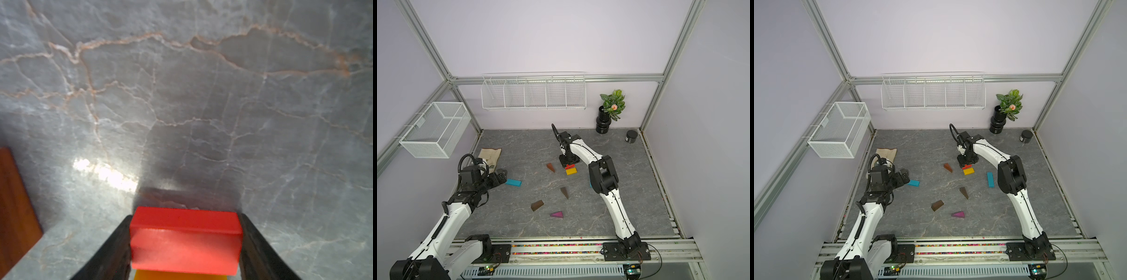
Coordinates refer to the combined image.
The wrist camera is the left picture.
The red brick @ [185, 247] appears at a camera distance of eighty-three millimetres.
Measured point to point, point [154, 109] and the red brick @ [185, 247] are sixty-eight millimetres apart.
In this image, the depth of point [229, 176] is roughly eighty-seven millimetres.
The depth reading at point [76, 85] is seventy-three millimetres.
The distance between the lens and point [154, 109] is seventy-six millimetres.
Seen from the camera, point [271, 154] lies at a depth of eighty-four millimetres.
